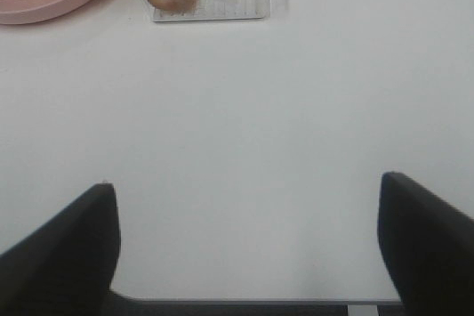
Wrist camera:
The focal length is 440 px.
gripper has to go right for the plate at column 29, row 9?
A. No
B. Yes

A

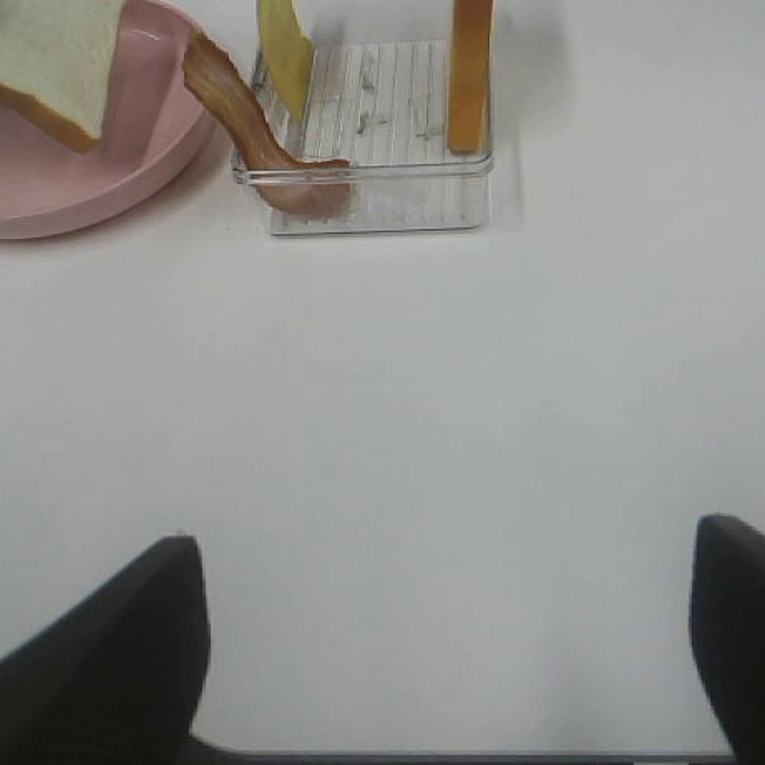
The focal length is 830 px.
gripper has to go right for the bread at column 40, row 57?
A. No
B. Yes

A

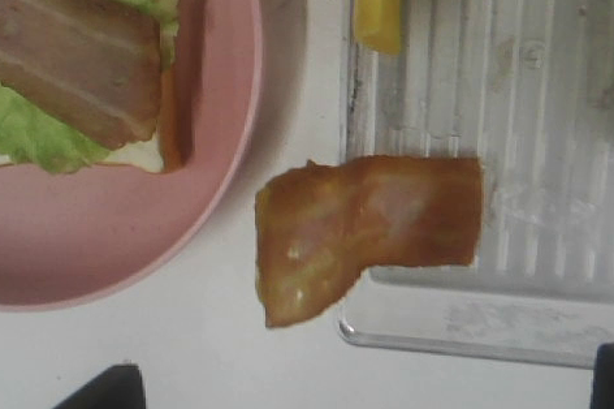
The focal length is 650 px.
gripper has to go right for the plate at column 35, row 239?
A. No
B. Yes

A

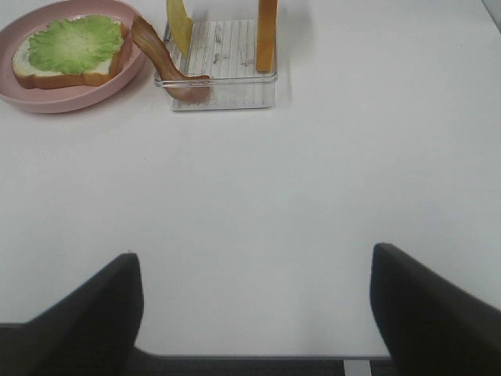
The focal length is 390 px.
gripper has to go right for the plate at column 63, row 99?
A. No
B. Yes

A

